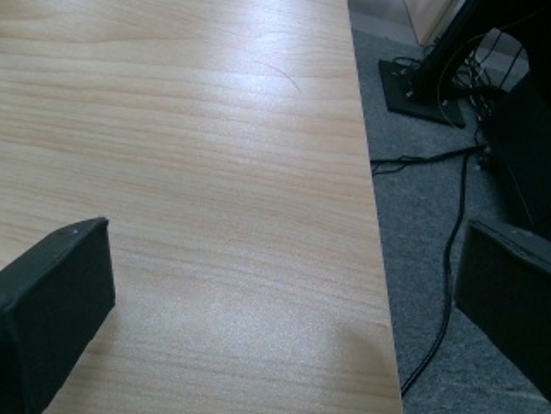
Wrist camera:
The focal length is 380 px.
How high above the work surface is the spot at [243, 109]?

0 mm

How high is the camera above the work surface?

105 mm

